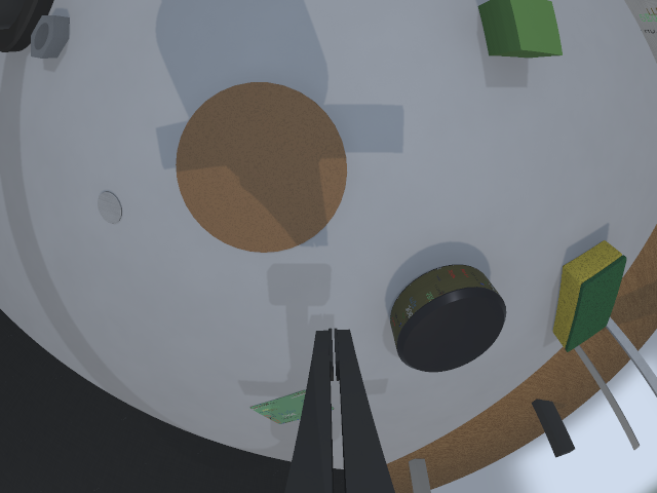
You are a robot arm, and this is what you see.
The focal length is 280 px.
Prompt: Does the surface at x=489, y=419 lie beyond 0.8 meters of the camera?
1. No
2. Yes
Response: 2

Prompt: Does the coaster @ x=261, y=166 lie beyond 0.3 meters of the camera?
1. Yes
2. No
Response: 2

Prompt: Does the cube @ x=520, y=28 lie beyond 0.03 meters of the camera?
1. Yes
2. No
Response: 1

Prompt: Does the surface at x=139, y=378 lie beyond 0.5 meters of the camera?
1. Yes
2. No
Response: 2

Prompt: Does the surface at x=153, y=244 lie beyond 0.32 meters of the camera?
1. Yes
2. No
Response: 2

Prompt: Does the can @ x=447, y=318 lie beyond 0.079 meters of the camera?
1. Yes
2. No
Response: 1

